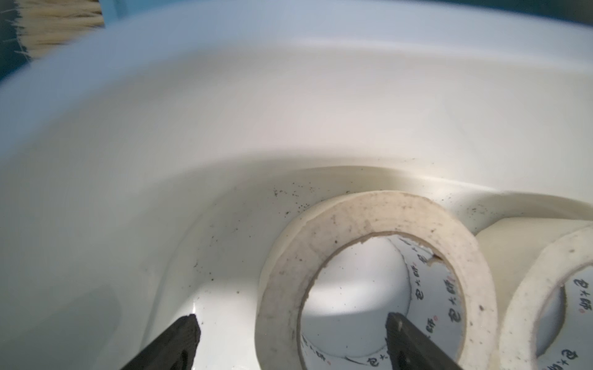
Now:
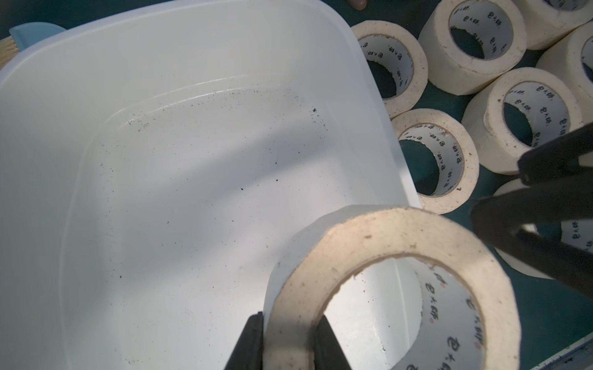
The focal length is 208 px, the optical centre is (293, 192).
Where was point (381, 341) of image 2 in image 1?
out of view
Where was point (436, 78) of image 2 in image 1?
out of view
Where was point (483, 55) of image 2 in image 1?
out of view
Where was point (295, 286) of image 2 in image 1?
moved
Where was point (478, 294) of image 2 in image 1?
moved
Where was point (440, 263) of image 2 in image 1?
moved
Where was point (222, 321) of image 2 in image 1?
out of view
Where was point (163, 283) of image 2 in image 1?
out of view
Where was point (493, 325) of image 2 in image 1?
moved
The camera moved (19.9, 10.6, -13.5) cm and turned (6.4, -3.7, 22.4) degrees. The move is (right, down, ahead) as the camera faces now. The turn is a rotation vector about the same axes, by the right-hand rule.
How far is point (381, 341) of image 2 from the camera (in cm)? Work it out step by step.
Same point in image 1: out of view, so can't triangulate
Depth ≈ 23.1 cm
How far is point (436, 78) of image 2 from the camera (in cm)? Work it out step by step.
Same point in image 1: out of view, so can't triangulate
Depth ≈ 26.8 cm
